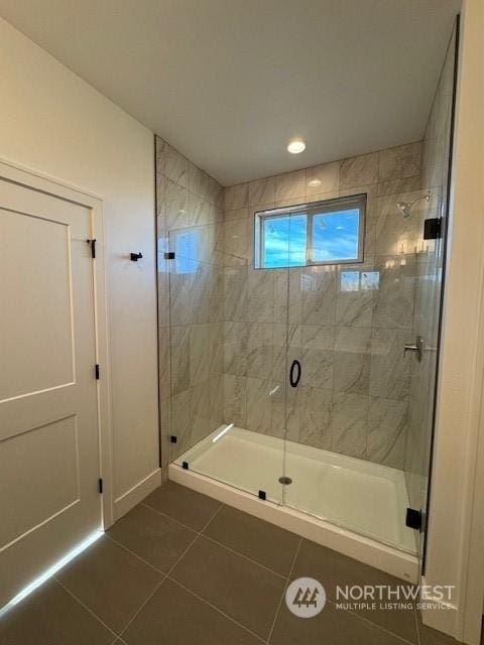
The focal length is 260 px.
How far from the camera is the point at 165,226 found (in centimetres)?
211

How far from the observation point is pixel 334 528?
5.24 feet

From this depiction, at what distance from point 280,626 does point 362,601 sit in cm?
44

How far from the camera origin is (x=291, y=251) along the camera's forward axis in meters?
2.57

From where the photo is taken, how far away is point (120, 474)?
1805 millimetres

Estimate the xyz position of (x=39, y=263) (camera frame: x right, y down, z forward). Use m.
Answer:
(-1.02, -0.30, 1.33)

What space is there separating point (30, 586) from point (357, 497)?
2042 millimetres

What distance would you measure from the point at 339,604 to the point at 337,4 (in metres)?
2.70

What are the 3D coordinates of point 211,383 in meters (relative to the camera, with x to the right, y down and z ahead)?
(-0.32, 0.64, 2.77)

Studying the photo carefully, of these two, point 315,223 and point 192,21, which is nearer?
point 192,21

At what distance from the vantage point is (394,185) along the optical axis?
213 cm

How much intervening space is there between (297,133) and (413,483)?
2.54 metres

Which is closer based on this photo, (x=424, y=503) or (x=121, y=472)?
(x=424, y=503)

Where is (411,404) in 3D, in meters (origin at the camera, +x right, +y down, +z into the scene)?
(1.28, 0.62, 2.00)

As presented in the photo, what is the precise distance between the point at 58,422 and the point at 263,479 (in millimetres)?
1530

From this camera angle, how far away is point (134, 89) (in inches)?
61.0

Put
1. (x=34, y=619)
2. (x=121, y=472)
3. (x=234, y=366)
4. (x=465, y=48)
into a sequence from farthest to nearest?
(x=234, y=366), (x=121, y=472), (x=34, y=619), (x=465, y=48)

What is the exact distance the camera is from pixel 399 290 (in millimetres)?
2127

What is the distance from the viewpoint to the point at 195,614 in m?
1.22

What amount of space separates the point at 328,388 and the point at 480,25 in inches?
88.4

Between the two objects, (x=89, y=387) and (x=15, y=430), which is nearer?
(x=15, y=430)

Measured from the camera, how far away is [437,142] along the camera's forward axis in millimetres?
1472

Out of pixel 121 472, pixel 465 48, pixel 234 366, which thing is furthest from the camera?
pixel 234 366
